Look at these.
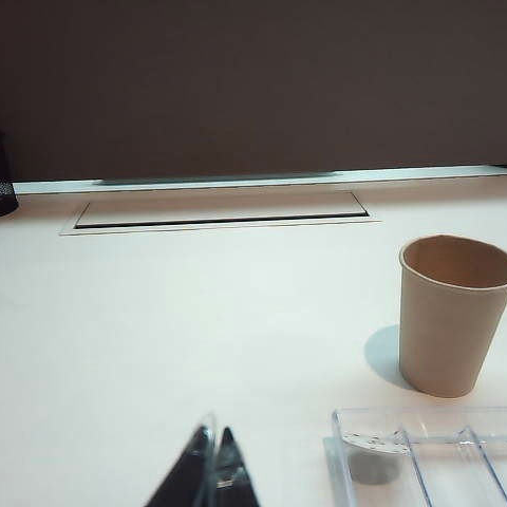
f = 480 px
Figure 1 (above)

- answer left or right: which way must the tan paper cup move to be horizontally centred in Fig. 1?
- Left.
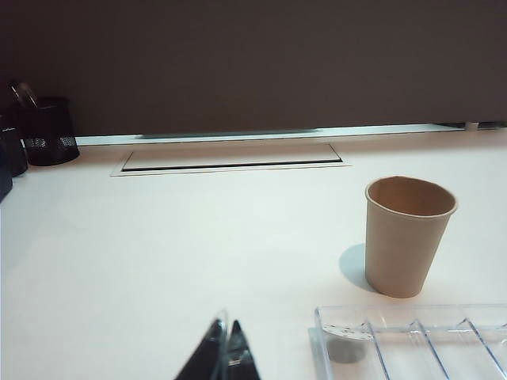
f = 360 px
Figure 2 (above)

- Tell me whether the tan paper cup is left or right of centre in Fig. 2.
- Right.
